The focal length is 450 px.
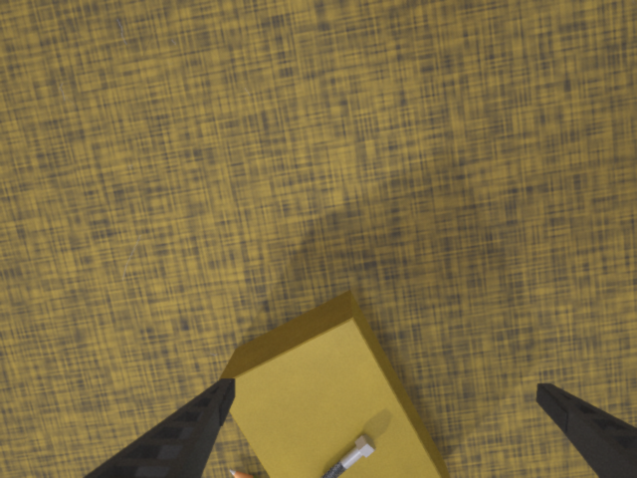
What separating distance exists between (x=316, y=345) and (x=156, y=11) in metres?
0.208

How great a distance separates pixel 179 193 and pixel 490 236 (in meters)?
0.190

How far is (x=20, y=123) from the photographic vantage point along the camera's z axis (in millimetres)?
270

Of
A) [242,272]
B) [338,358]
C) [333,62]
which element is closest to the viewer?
[338,358]

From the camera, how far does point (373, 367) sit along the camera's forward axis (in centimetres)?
23.1

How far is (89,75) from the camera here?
10.39 inches

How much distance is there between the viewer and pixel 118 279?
28.4cm

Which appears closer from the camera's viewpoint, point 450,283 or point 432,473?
point 432,473

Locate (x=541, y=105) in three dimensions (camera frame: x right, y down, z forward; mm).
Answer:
(128, -77, 257)

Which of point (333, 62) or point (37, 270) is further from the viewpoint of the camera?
point (37, 270)

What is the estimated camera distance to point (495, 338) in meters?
0.281

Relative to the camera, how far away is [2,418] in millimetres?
303

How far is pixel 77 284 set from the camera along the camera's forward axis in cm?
28.6

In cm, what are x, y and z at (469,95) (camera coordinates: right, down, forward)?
(8.7, -8.3, 25.7)

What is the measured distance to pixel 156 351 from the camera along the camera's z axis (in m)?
0.291

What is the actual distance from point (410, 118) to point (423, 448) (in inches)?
7.20

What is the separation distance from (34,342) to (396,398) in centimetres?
23.5
